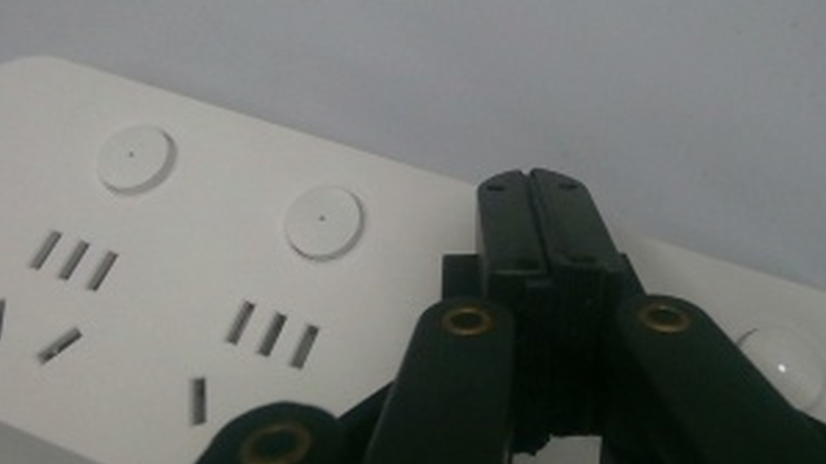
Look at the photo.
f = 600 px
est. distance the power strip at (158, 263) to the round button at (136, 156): 2 centimeters
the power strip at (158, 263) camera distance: 11 centimeters
